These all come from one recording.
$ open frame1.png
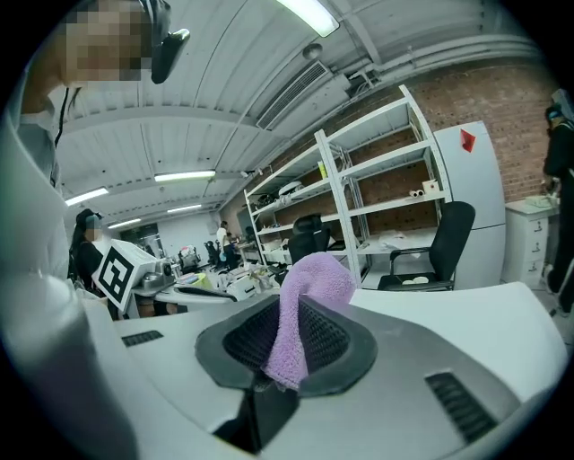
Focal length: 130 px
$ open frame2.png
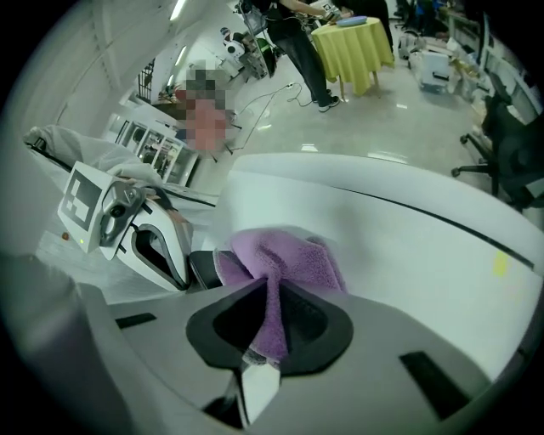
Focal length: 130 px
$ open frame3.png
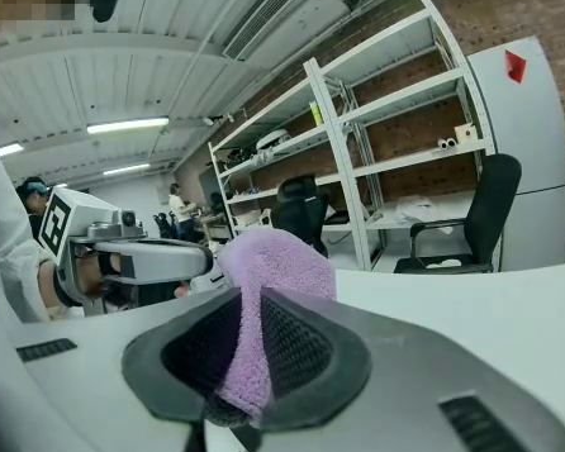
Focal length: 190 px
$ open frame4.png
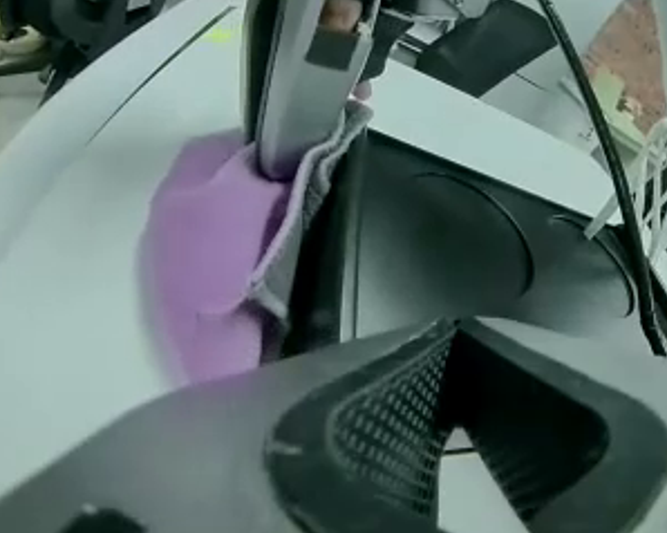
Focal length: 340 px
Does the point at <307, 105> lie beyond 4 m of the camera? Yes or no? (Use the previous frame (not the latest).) no
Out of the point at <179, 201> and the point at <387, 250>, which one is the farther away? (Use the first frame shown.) the point at <179, 201>
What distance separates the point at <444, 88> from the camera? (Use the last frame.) 0.48 m
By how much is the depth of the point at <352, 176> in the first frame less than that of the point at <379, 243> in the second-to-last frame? 0.49 m
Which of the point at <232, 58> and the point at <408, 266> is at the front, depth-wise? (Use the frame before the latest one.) the point at <408, 266>
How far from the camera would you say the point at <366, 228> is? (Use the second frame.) 0.13 m
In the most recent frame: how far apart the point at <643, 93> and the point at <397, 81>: 3.05 m
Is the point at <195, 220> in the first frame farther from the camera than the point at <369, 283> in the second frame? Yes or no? yes
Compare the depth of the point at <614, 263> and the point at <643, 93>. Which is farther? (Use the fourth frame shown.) the point at <643, 93>
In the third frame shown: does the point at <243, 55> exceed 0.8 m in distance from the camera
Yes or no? yes
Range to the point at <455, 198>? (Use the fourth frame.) 0.18 m
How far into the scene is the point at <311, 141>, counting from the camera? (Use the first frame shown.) 2.21 m
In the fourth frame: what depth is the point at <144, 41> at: 0.28 m
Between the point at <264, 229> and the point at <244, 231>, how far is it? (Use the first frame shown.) 1.57 m
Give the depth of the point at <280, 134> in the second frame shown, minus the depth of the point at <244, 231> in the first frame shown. -2.69 m
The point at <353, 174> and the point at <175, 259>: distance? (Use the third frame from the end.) 0.23 m
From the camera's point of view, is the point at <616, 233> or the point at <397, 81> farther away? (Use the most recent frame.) the point at <397, 81>
